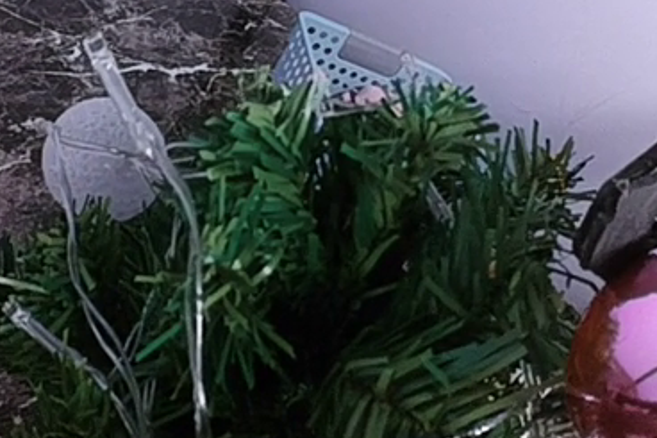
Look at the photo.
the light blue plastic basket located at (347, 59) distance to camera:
672 mm
